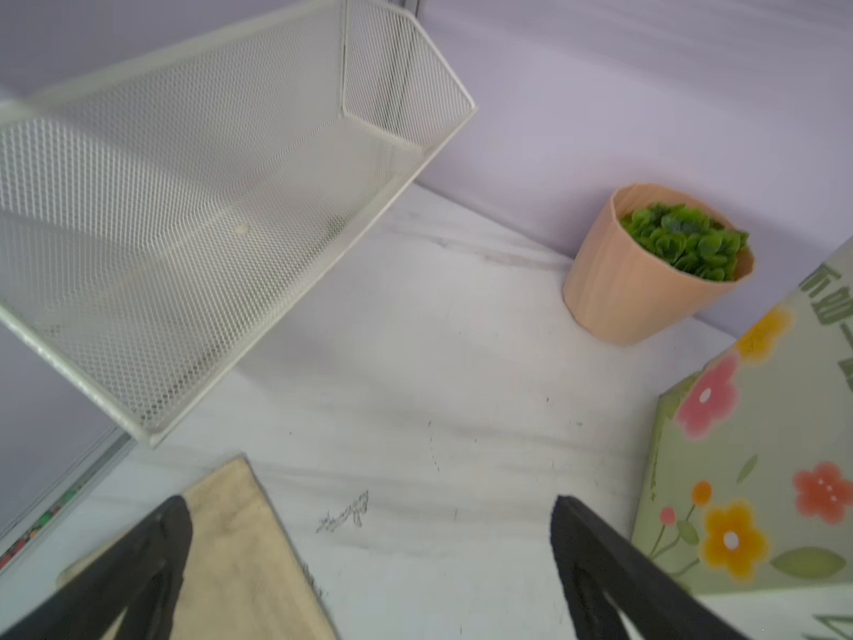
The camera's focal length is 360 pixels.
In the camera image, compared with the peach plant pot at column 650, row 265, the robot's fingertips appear lower.
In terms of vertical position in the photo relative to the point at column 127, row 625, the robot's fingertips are further up.
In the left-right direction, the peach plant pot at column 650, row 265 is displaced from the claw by 252 mm to the right.
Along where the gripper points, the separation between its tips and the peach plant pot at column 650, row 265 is 245 mm.
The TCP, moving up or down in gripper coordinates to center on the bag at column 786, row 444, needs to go 62 mm down.
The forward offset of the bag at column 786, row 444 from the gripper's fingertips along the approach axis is 85 mm.
